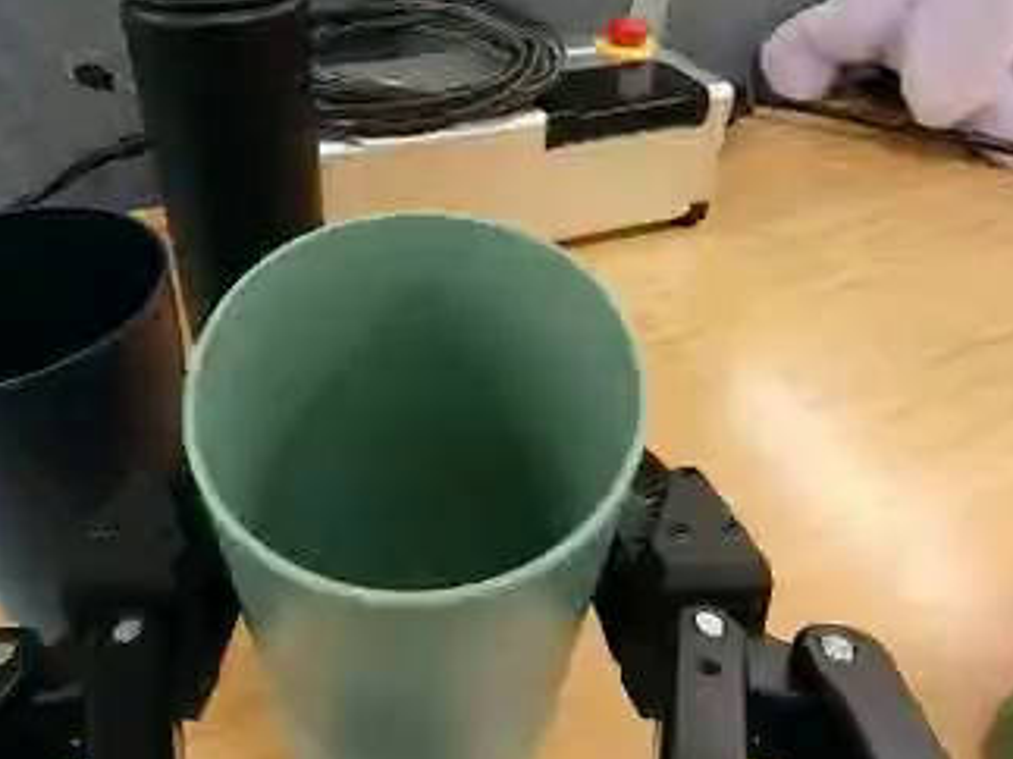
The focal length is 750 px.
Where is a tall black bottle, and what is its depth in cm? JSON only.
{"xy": [217, 20], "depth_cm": 27.6}
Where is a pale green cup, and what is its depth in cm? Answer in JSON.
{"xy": [412, 393], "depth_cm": 17.7}
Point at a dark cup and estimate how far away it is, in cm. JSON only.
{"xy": [1, 349], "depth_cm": 25.7}
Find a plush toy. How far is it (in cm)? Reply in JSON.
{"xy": [992, 20], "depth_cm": 55.6}
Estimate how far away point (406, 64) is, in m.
0.53
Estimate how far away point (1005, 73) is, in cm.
57.0
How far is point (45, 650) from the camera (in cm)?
12.3
